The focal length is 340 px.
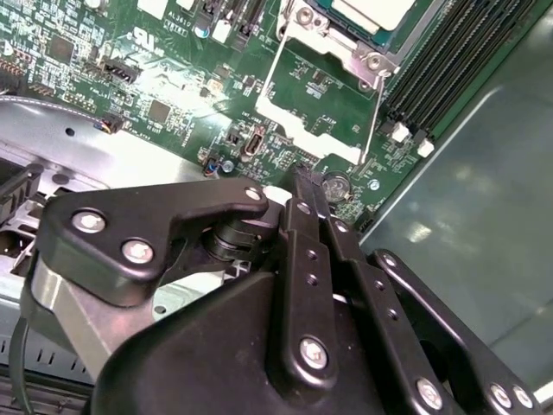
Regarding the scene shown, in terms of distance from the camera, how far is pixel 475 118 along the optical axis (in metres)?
0.203

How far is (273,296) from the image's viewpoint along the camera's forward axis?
83 millimetres

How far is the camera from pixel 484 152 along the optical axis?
7.34 inches

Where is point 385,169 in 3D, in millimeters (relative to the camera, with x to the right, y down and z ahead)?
(75, -24, 232)

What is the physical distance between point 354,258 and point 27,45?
0.203 meters

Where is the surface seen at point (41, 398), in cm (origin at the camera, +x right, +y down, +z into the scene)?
(-13.8, 11.4, 19.9)

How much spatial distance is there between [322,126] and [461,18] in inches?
3.70

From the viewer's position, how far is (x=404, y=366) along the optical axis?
7.1cm

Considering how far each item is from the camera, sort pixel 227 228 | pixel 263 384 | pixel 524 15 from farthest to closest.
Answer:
1. pixel 524 15
2. pixel 227 228
3. pixel 263 384

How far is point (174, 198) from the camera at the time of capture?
95 millimetres

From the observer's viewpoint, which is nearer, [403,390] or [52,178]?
[403,390]

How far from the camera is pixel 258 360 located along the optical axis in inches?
2.58

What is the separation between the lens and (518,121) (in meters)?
0.175

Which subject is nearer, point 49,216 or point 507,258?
point 49,216

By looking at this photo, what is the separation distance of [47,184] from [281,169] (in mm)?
159

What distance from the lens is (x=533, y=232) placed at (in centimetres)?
14.4
